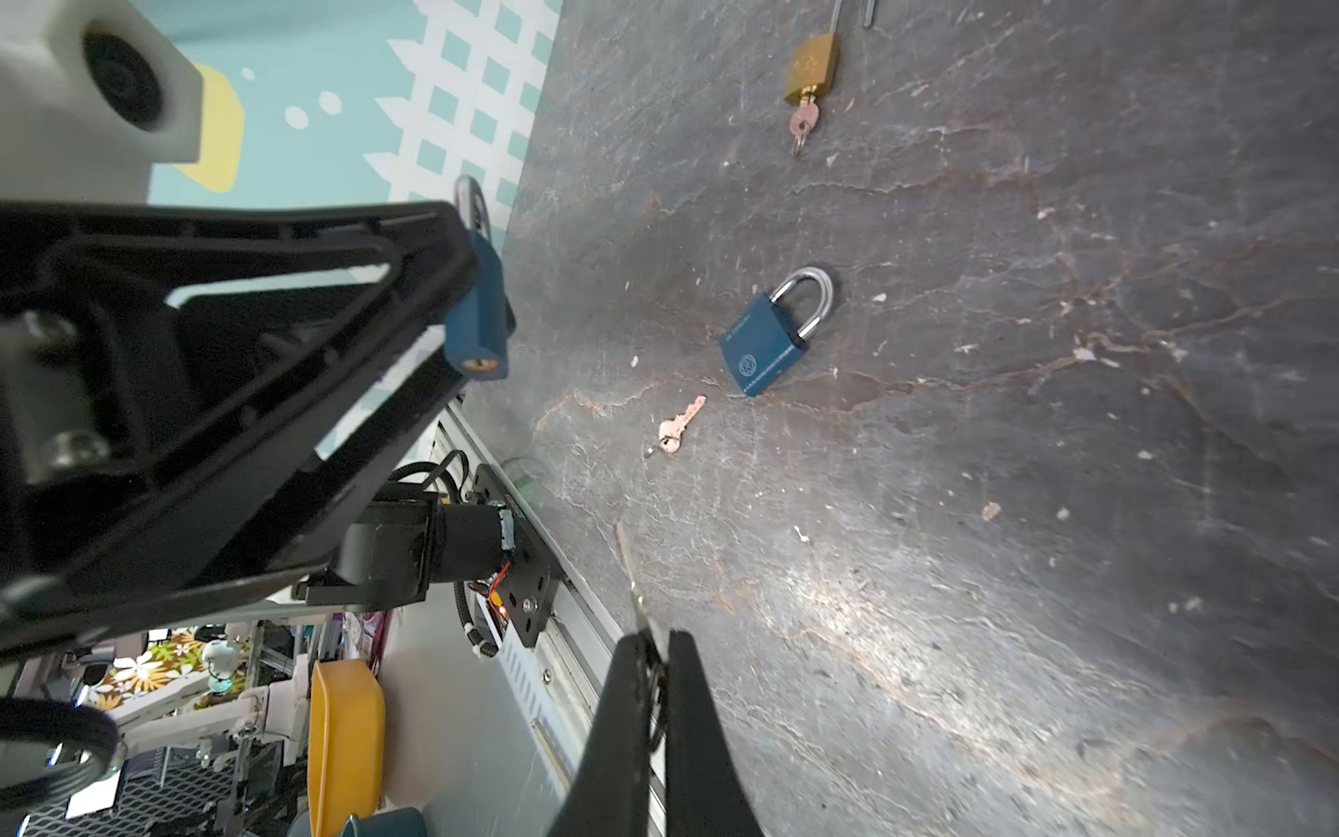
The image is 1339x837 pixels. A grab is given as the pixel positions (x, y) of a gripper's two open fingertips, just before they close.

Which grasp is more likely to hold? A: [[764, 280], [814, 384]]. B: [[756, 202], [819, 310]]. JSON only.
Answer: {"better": "A", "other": "finger_hits_object"}

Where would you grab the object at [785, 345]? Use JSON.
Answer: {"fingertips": [[761, 288], [812, 378]]}

